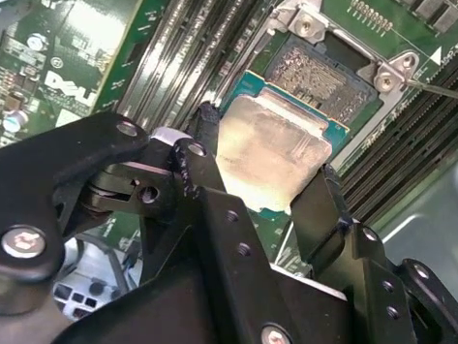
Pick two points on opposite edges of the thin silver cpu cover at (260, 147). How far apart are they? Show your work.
Physical span ≈ 4.1 cm
Endpoints: (221, 123), (311, 179)
Apparent span = √((311 − 221)² + (179 − 123)²) = 106 px
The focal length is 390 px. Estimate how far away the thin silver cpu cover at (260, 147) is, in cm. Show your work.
Distance = focal length × physical span / apparent span = 390 × 4.1 / 106 = 15.1 cm
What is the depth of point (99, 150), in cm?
9.1
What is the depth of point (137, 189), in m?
0.103
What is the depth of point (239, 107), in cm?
13.4
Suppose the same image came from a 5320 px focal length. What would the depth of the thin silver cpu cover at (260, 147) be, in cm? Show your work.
Distance = focal length × physical span / apparent span = 5320 × 4.1 / 106 = 205.8 cm
